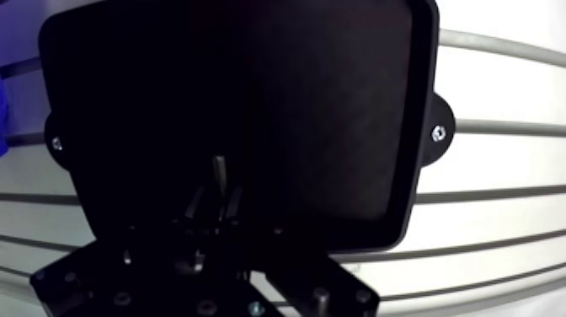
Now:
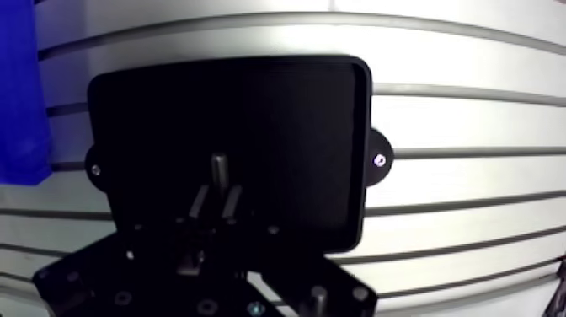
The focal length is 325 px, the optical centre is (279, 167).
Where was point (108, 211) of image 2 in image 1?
[74, 194]
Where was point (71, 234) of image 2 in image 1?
[39, 222]
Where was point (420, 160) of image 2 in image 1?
[483, 135]
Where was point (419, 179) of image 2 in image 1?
[478, 160]
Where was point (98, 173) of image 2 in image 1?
[60, 147]
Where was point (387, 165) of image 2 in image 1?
[446, 140]
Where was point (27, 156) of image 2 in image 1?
out of view
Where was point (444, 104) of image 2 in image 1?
[516, 66]
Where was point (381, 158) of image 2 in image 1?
[439, 130]
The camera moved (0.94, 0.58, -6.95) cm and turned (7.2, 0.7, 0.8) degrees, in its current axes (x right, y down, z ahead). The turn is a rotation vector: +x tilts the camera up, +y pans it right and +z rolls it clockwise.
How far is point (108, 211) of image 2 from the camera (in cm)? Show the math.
Match in image 1: (74, 194)
Lens distortion: too large to triangulate
Depth by eye ~ 25.6 cm
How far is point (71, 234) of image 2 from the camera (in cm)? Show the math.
Match in image 1: (39, 222)
Lens distortion: too large to triangulate
Depth by eye ~ 26.7 cm
